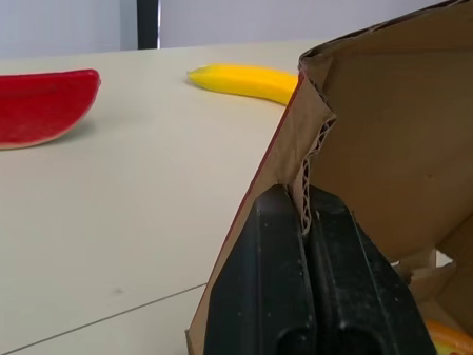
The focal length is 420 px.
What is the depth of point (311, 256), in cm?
6.8
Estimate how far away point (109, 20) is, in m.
0.70
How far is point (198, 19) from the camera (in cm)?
78.9
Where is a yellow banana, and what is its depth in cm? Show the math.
Pixel: (268, 83)
Edges: (239, 93), (244, 65)
Size in pixels = √((244 − 239)² + (93 − 65)²) = 28 px
Actual size ≈ 3.5 cm
Depth = focal length × actual size / size in pixels = 420 × 3.5 / 28 = 52.5 cm
